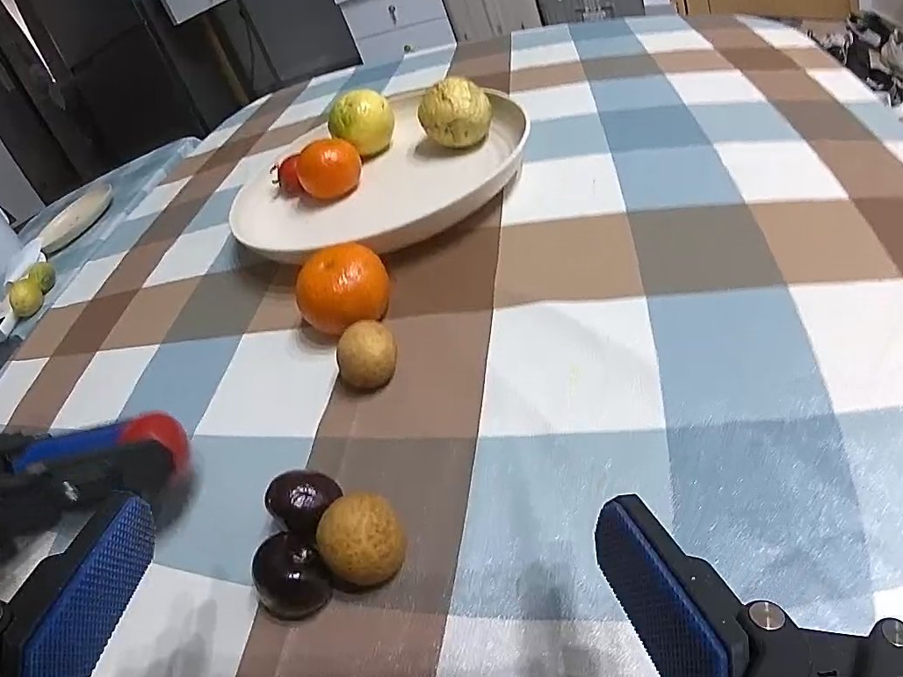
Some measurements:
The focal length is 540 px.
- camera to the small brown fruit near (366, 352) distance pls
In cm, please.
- 20.5cm
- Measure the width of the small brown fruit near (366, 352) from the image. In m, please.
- 0.023m
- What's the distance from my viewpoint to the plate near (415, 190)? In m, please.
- 0.313m
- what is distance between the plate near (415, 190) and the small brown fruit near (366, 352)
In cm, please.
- 14.8cm
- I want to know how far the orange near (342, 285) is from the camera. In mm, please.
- 226mm
